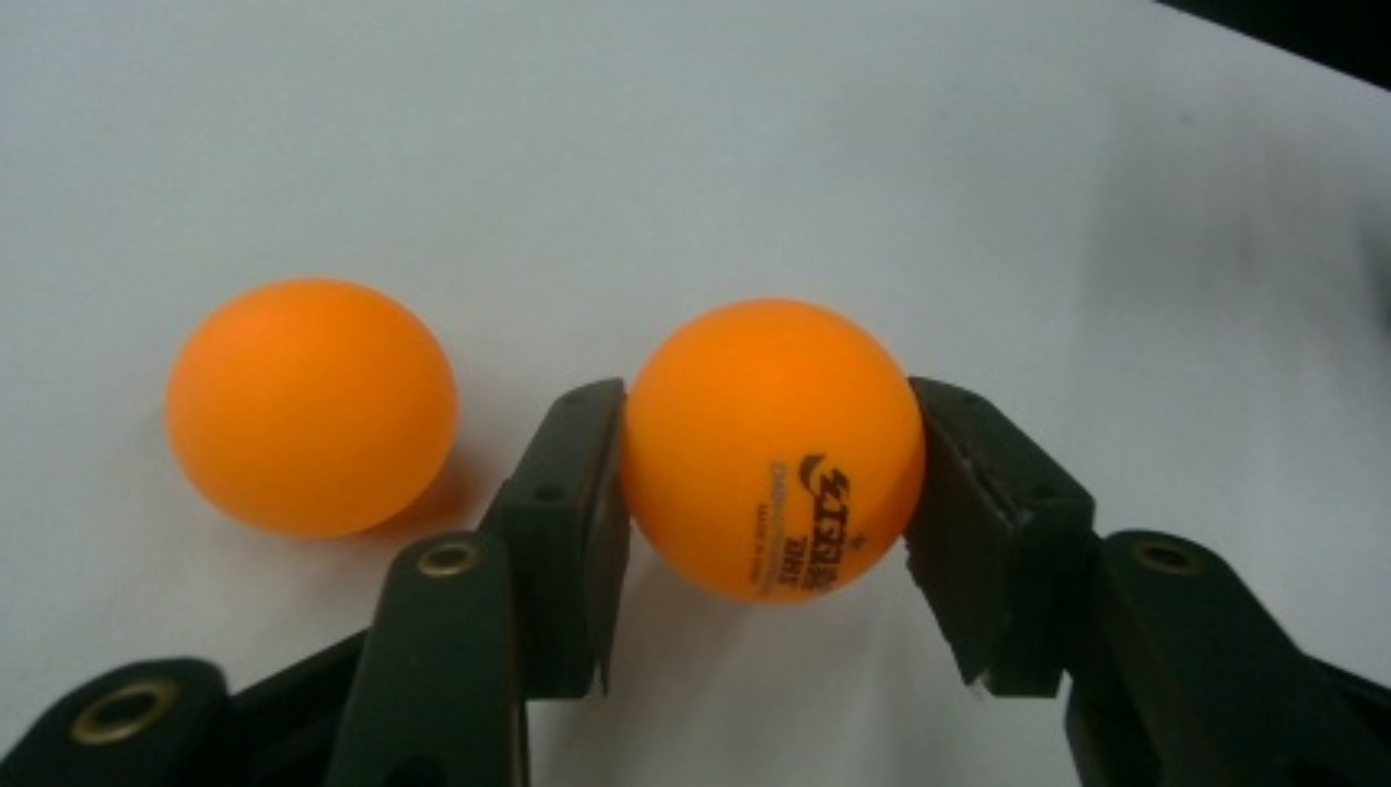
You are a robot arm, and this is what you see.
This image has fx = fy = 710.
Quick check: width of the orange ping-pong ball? To grasp the orange ping-pong ball, the gripper must open about 3.3 cm.
